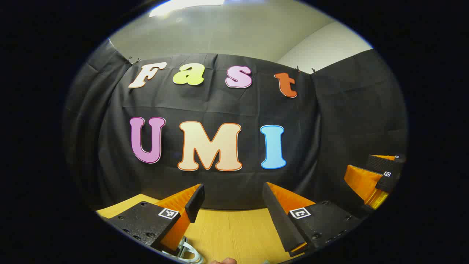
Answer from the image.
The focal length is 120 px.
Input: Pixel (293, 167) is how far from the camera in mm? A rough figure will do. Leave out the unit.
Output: 613
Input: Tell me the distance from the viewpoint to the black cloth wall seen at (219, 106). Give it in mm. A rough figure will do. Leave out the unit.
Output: 638
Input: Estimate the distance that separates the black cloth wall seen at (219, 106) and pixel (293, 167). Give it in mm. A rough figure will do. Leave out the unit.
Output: 591
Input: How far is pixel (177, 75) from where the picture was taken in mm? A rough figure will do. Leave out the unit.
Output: 635
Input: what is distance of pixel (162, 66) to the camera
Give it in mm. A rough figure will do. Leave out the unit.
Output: 626
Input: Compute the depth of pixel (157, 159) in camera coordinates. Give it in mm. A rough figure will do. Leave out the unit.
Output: 530
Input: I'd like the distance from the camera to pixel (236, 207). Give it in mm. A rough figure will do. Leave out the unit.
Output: 576
